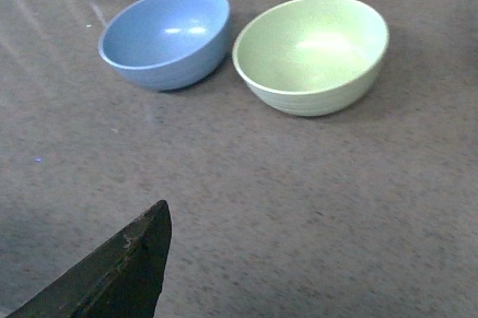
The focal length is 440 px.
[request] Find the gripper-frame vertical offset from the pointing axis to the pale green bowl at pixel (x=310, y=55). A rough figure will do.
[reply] down: 4 inches
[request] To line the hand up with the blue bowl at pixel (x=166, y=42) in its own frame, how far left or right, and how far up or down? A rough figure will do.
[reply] left: 6 inches / down: 4 inches
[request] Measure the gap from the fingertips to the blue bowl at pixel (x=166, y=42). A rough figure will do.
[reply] 17 inches
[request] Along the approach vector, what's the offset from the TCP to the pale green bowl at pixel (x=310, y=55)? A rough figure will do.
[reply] 13 inches
